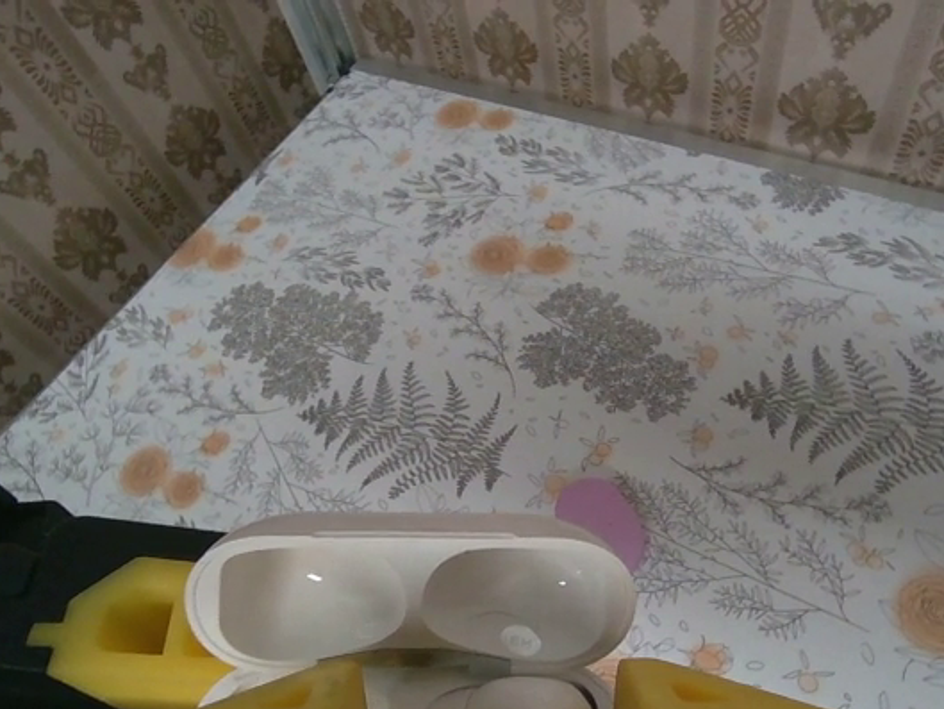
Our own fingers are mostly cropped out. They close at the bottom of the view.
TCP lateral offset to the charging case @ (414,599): Left 1.0 centimeters
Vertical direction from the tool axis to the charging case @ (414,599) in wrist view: Up
